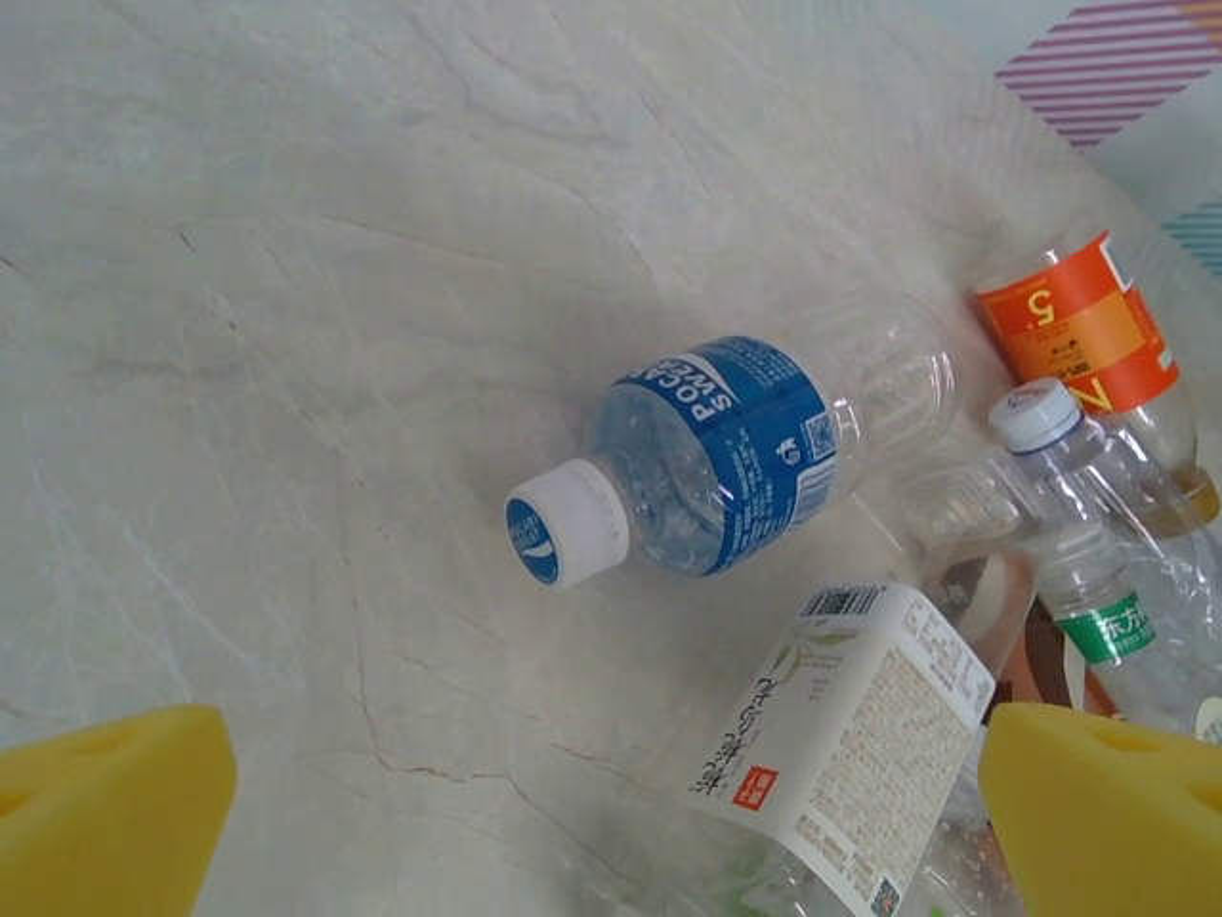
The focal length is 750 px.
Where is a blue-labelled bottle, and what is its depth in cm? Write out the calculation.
Position in the image: (732, 438)
Edge pixels: (679, 353), (782, 534)
Span in pixels = √((782 - 679)² + (534 - 353)²) = 208 px
Real span ≈ 5.9 cm
Distance from the camera = focal length × real span / span in pixels = 750 × 5.9 / 208 = 21.3 cm
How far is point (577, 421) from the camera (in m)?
0.251
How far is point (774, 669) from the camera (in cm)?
21.3
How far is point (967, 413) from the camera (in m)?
0.349
